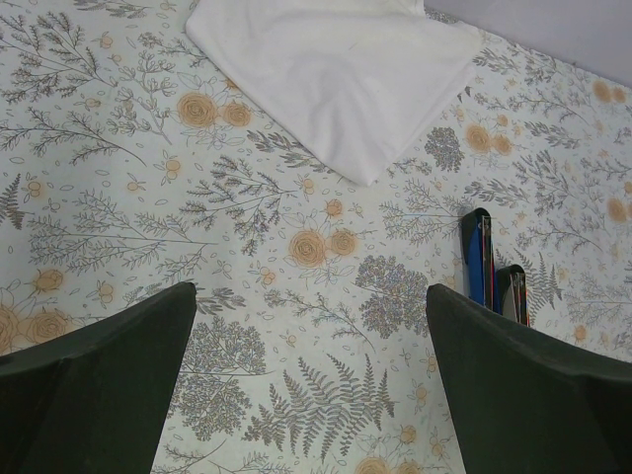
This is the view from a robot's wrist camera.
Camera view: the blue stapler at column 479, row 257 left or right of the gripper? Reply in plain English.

To reach the blue stapler at column 479, row 257, the hand has to go right.

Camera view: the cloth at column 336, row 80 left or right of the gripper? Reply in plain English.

To reach the cloth at column 336, row 80, the hand has to go right.

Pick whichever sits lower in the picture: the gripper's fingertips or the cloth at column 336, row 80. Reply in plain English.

In the picture, the gripper's fingertips appear lower than the cloth at column 336, row 80.

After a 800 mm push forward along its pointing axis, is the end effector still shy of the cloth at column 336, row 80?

No

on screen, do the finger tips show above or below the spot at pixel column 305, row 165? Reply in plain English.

In the image, the finger tips are below the spot at pixel column 305, row 165.

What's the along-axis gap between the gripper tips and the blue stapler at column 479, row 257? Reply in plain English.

The approach-axis offset between the TCP and the blue stapler at column 479, row 257 is 18.9 cm.

